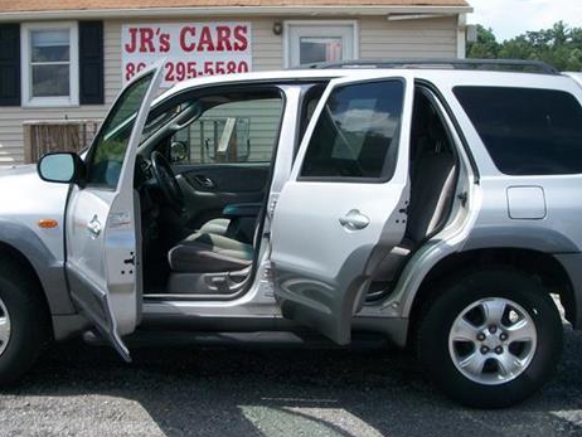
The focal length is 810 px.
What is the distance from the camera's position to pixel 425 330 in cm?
430

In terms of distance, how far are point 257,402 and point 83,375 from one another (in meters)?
1.13

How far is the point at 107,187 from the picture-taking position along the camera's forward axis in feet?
13.4

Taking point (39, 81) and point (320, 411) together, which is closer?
point (320, 411)

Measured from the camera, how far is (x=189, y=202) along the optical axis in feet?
17.9

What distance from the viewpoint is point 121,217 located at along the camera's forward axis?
3.85 m

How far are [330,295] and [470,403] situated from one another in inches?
41.0

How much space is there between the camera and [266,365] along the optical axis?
16.7 feet

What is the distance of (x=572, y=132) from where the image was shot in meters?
4.39

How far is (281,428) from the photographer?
408 cm

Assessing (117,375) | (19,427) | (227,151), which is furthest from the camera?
(227,151)

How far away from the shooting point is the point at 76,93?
1300 cm

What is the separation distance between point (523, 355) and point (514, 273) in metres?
0.44

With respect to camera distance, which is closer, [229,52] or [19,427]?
[19,427]

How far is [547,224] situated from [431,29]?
9001mm

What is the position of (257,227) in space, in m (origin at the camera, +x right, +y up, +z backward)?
(-0.18, -0.05, -4.46)

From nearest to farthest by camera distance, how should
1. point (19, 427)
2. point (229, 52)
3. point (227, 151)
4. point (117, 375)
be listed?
point (19, 427) < point (117, 375) < point (227, 151) < point (229, 52)

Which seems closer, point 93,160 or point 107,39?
point 93,160

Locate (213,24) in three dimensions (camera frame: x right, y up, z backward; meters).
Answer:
(-1.22, 3.05, -12.74)

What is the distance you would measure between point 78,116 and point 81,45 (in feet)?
3.68

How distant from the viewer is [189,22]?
12.7 m

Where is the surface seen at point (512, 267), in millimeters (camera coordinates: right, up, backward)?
(1186, -264, -4418)

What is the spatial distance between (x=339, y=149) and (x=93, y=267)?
1387 millimetres
